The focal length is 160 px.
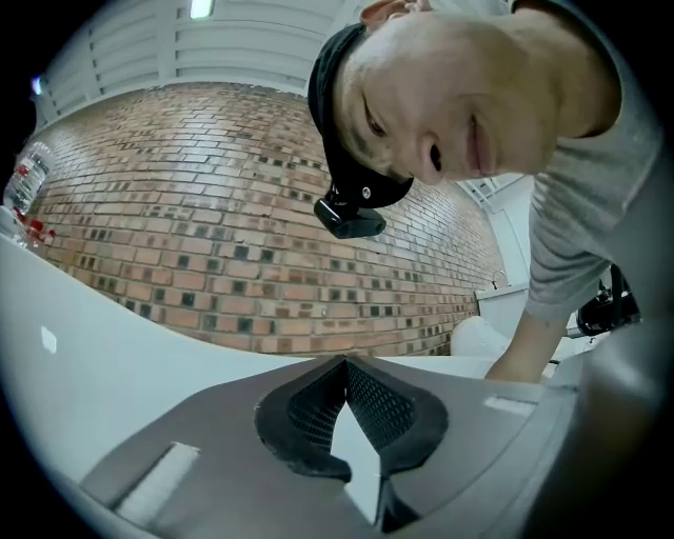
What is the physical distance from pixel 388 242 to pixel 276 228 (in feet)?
1.774

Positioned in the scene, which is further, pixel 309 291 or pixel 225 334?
pixel 309 291

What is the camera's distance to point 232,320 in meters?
0.432

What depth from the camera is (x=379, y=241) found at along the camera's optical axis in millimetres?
774

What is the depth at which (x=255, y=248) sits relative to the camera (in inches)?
20.58

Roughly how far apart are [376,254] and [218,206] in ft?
2.308

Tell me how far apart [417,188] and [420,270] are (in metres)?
0.741

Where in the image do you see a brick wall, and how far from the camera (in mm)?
[210, 232], 469 mm

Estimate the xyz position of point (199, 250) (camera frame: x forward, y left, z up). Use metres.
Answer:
(0.440, 0.475, 0.068)

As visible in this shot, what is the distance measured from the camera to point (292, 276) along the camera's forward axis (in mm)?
551

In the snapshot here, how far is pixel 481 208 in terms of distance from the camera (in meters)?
2.099

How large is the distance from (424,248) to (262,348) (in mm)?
993

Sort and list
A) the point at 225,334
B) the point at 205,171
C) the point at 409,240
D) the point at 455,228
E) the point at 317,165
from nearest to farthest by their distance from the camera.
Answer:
the point at 225,334
the point at 205,171
the point at 317,165
the point at 409,240
the point at 455,228

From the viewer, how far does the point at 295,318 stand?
51.4 cm

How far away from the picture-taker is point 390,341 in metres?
0.640

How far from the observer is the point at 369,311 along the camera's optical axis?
2.096 feet

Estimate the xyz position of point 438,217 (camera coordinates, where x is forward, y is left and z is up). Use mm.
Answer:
(1148, -821, 433)
